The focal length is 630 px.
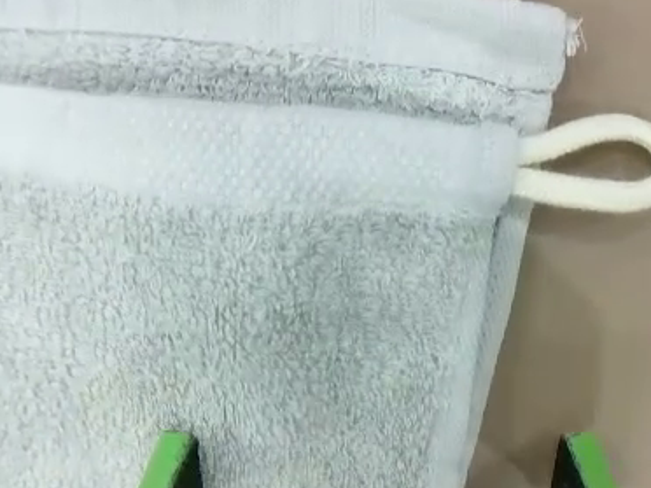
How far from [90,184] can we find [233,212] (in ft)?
0.12

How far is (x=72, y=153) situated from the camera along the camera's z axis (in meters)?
0.14

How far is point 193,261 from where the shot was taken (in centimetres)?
14.0

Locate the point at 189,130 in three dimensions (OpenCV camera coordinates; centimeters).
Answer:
(-2.9, -2.4, 13.2)

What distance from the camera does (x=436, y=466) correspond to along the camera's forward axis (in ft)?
0.47

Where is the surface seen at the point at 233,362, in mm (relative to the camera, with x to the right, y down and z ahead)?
(-22, 28, 146)

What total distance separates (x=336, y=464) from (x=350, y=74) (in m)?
0.09

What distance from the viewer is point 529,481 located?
14.3 centimetres

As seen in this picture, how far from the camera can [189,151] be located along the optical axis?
133 millimetres

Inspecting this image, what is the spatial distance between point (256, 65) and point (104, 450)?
10.8 centimetres

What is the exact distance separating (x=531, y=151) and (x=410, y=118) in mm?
25

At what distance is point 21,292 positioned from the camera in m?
0.15

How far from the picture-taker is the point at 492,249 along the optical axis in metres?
0.13

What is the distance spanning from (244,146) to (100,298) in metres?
0.05

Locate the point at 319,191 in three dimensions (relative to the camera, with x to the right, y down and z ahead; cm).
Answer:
(-0.1, -1.1, 13.1)

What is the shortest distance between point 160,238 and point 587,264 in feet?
0.31

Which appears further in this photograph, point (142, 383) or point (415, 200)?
point (142, 383)

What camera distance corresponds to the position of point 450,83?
0.12 m

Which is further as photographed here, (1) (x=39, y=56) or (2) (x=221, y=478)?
(2) (x=221, y=478)

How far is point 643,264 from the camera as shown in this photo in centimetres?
12.4

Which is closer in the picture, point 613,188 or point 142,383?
point 613,188
